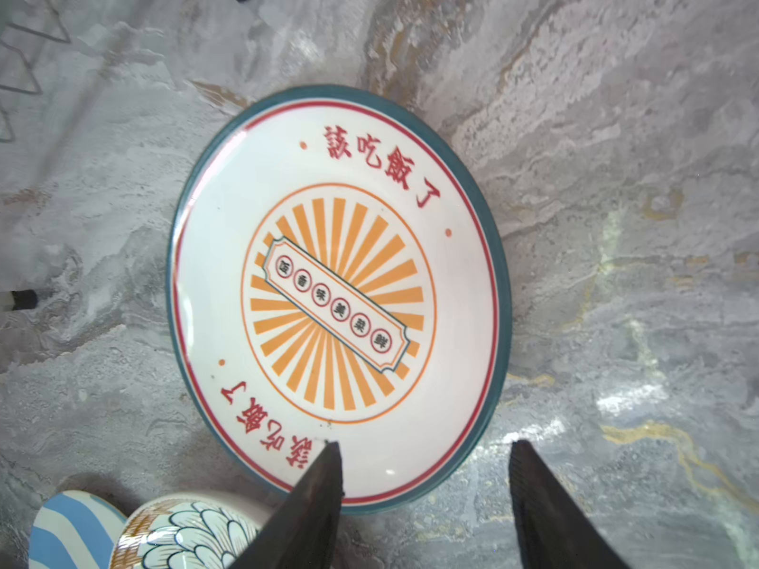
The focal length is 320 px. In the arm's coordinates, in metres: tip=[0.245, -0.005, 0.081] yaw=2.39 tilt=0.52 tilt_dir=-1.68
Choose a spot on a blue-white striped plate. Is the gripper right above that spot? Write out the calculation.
Blue-white striped plate: at (78, 524)
Going straight down, the gripper lands at: (461, 386)
Gap right in the picture ≈ -0.338 m
Gap up in the picture ≈ -0.158 m
Picture right, in the arm's axes = (cos(yaw), sin(yaw)) = (cos(2.39), sin(2.39)) = (-0.731, 0.683)
Picture up, in the arm's axes = (-sin(yaw), cos(yaw)) = (-0.683, -0.731)
Move = gap right × picture right + gap up × picture up = -0.338 × (-0.731, 0.683) + (-0.158) × (-0.683, -0.731) = (0.355, -0.115) m
Goal = tip + move = (0.245, -0.005) + (0.355, -0.115) = (0.600, -0.120) m
Distance to move = √(0.355² + (-0.115)²) = 0.373 m
Lined up (within 0.02 m)? 0.373 ≥ 0.02, so no
